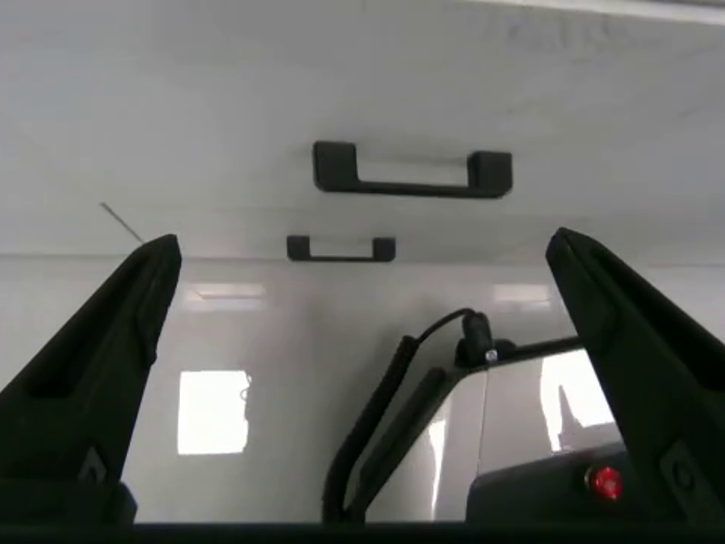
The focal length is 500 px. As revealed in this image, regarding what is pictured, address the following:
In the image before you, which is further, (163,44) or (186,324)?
(186,324)

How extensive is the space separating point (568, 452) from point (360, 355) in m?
0.261

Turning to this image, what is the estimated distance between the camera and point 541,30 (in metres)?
0.155

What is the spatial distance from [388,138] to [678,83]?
0.112 meters

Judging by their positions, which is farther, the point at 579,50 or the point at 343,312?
the point at 343,312

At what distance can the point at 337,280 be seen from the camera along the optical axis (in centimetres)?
62.0

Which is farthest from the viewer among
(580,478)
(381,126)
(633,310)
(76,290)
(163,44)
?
(76,290)

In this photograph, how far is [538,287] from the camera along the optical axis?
0.648 meters

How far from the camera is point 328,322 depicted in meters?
0.609

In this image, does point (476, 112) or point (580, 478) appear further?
point (580, 478)

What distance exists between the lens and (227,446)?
567 mm

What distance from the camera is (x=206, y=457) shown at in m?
0.567

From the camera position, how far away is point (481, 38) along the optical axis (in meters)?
0.156

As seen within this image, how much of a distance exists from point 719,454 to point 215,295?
567 millimetres

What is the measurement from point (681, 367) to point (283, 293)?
1.754 feet

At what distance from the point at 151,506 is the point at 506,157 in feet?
1.820

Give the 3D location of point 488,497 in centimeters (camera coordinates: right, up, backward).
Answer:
(9.8, -17.7, -39.0)

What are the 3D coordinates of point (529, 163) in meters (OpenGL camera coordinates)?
(0.087, 0.057, -0.266)

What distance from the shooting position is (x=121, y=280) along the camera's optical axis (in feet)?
0.341

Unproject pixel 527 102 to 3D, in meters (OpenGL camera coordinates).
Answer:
(0.064, 0.066, -0.196)

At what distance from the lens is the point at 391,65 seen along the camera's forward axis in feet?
0.546

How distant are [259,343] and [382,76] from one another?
464mm

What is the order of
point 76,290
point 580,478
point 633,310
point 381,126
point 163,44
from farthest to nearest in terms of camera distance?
point 76,290 > point 580,478 > point 381,126 > point 163,44 > point 633,310
